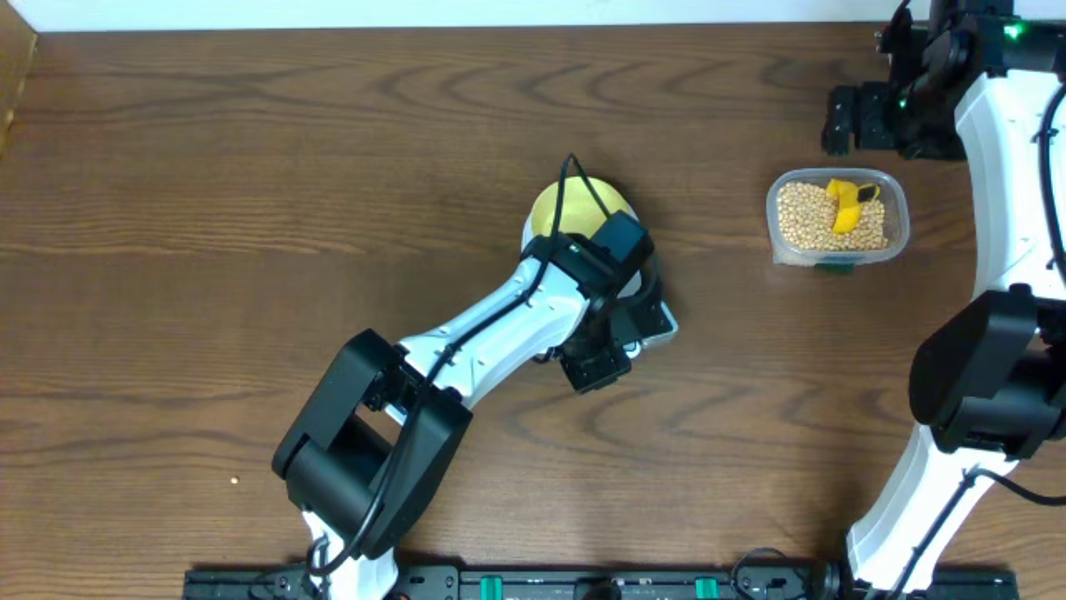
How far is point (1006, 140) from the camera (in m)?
0.522
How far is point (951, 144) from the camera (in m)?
0.733
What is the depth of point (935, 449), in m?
0.549
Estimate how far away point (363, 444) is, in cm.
49.5
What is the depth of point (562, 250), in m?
0.635
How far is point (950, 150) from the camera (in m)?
0.733
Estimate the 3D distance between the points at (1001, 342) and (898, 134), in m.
0.314
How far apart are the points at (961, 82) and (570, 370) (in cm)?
42.7
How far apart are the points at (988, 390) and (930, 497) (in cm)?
12.4
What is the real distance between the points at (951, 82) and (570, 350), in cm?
39.7
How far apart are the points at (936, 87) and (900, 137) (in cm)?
12.5
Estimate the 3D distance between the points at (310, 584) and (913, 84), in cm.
70.2
